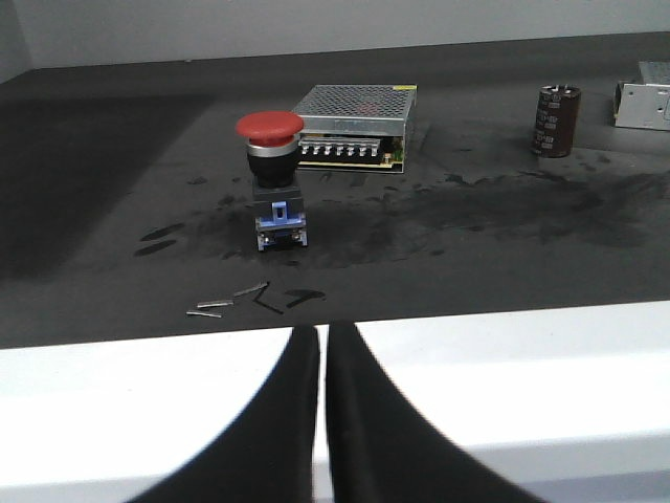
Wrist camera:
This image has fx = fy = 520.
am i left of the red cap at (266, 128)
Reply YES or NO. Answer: NO
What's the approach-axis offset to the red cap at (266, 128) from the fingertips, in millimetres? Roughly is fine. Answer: 183 mm
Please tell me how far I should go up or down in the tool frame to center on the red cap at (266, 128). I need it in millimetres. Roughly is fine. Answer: up by 19 mm
